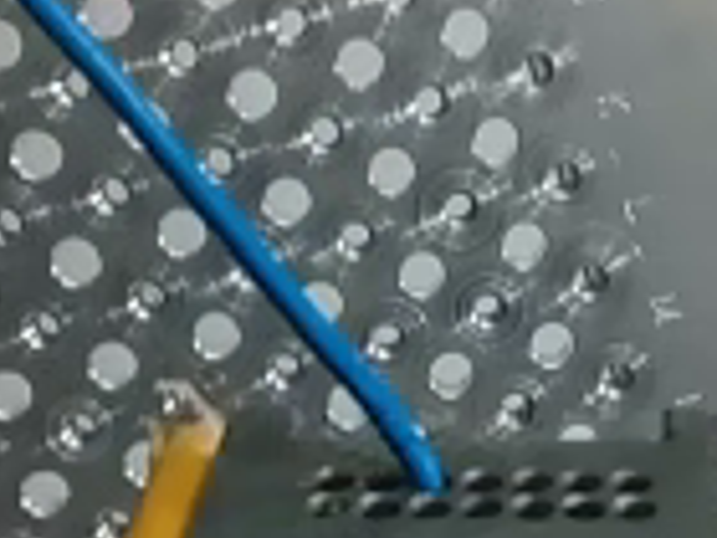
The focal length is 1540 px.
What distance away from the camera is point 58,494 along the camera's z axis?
1.048ft

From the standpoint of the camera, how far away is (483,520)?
0.354 feet

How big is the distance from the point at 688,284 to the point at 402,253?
0.060 m

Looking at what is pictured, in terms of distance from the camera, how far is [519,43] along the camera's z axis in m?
0.309

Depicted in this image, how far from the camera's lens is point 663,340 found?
12.53 inches

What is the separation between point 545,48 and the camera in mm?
309

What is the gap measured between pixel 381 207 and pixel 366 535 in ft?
0.688

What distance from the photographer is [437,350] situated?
318 mm

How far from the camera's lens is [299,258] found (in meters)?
0.316

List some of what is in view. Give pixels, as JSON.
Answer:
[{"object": "blue cable", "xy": [151, 135]}]

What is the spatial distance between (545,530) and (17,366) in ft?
0.739

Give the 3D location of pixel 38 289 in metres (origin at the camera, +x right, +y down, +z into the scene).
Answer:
(-0.063, 0.004, 0.315)

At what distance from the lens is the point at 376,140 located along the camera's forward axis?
312mm

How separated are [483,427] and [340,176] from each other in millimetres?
60

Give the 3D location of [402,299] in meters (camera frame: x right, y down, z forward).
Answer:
(0.009, 0.006, 0.317)
